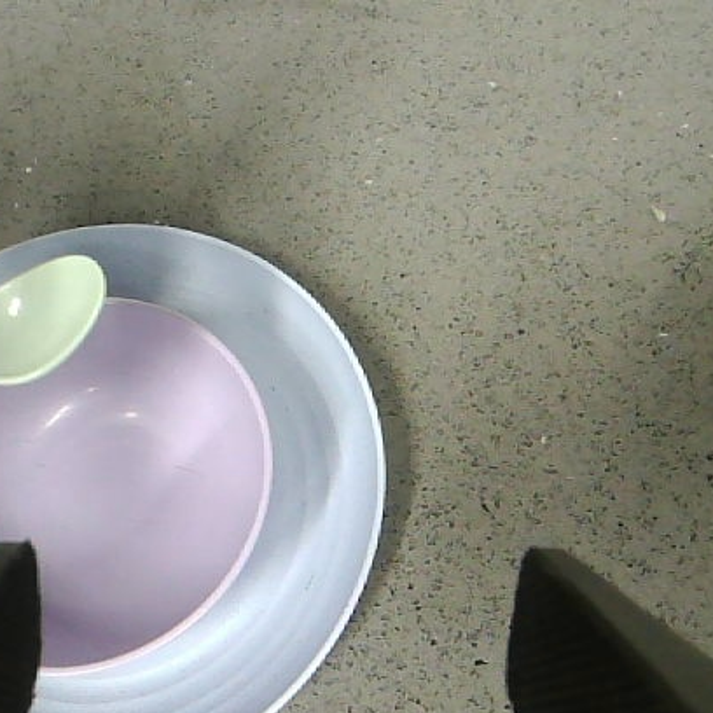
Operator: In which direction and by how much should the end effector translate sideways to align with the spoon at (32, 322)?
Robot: 7.3 centimeters to the left
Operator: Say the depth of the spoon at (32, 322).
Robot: Roughly 25.6 centimeters
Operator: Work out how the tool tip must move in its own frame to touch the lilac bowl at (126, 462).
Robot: 6.2 centimeters to the left / 8.4 centimeters down / 21.6 centimeters forward
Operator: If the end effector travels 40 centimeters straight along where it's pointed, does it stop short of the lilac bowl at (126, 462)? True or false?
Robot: False
